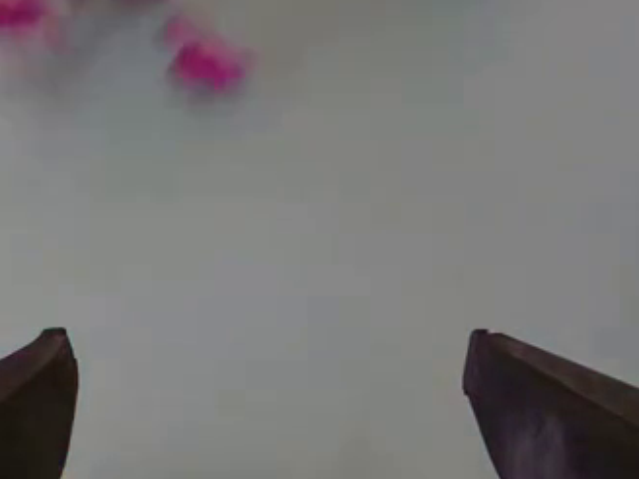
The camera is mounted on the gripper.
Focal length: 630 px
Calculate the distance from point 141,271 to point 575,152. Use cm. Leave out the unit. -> 17.7
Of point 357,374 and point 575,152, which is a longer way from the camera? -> point 575,152
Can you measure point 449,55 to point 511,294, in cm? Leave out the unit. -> 11.1
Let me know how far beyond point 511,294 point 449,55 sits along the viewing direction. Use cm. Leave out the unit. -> 4.7
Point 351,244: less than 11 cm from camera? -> No.
